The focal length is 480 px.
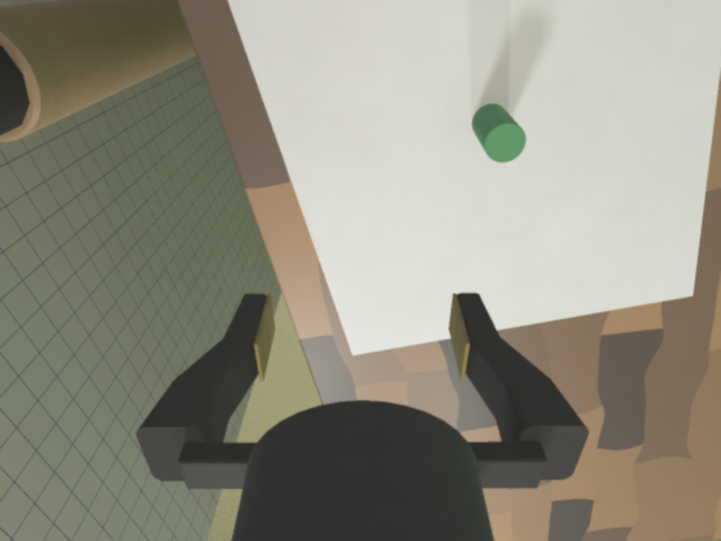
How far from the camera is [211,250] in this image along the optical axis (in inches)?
40.50

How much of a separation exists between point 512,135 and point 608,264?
0.186 metres

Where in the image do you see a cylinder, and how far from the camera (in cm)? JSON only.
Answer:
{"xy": [498, 133], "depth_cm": 32.3}

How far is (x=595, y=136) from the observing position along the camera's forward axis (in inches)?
14.78

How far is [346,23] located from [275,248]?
195mm

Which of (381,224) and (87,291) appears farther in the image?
(87,291)

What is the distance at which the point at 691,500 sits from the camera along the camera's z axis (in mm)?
615

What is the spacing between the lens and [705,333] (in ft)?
1.552

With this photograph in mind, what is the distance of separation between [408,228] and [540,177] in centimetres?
11.5

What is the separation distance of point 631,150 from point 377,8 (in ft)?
0.735

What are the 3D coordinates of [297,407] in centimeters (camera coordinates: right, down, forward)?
(-22.7, 49.8, 175.5)

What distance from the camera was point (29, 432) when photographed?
0.518 meters

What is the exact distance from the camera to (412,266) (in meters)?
0.443

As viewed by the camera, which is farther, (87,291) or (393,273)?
(87,291)

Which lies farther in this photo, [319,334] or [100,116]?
[100,116]

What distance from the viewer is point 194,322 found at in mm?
907

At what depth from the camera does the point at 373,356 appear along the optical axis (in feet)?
1.651

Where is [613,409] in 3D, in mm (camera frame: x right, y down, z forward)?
(279, 154, 533)
